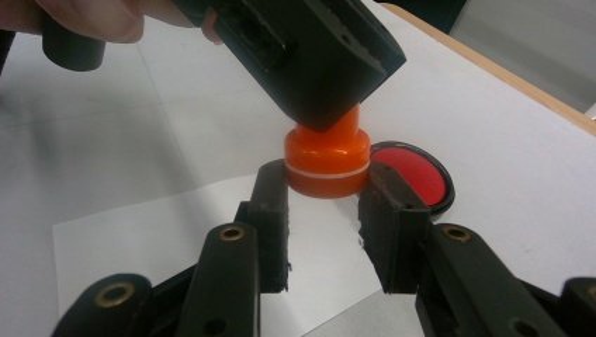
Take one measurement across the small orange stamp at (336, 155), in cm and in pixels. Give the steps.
Real size: about 2.3 cm
Edge pixels: (287, 172), (370, 145)
Size in pixels = sqrt((370 - 287)^2 + (172 - 145)^2) = 87 px
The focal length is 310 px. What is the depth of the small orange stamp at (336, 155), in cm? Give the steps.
Depth = focal length * real size / size in pixels = 310 * 2.3 / 87 = 8.2 cm
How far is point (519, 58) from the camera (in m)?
1.374
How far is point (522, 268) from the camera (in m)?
0.188
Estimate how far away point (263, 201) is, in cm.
7.6
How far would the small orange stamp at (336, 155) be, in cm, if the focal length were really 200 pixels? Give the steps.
Depth = focal length * real size / size in pixels = 200 * 2.3 / 87 = 5.3 cm
